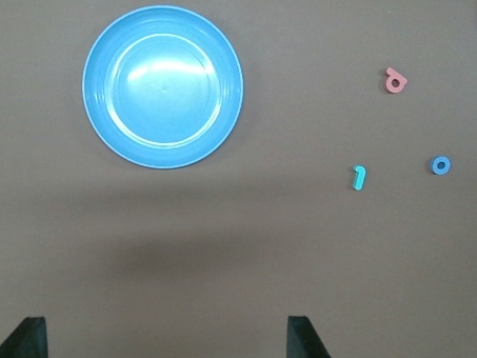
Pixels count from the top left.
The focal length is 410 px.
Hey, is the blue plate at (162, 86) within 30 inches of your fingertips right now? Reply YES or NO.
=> YES
